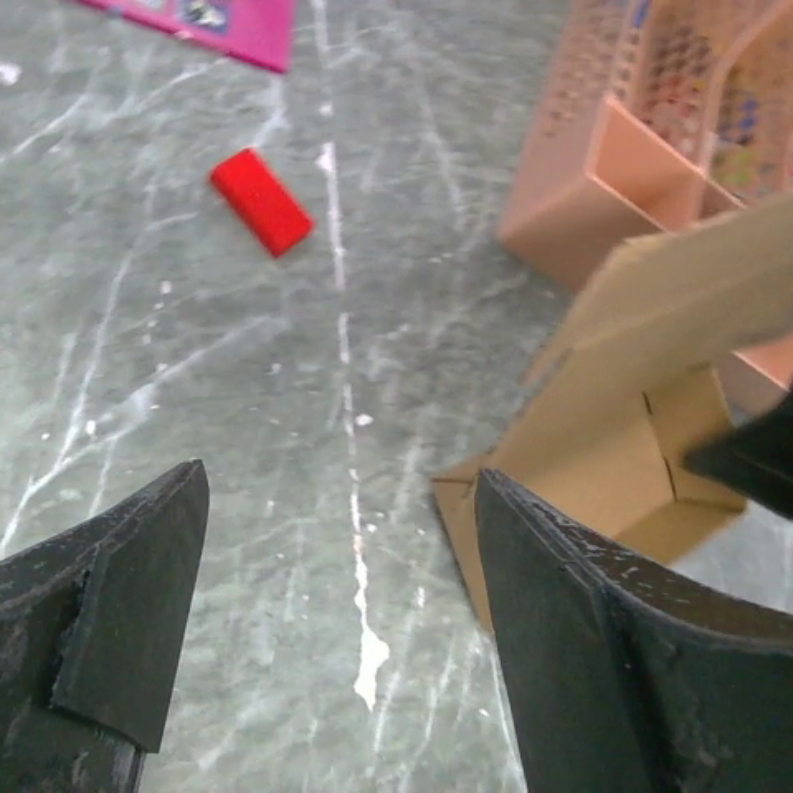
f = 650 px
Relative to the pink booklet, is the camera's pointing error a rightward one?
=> Yes.
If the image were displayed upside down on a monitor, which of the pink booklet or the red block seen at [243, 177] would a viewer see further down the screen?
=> The pink booklet.
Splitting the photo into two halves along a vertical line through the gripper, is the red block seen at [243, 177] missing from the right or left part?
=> Right.
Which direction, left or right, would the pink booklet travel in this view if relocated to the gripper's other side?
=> Right.
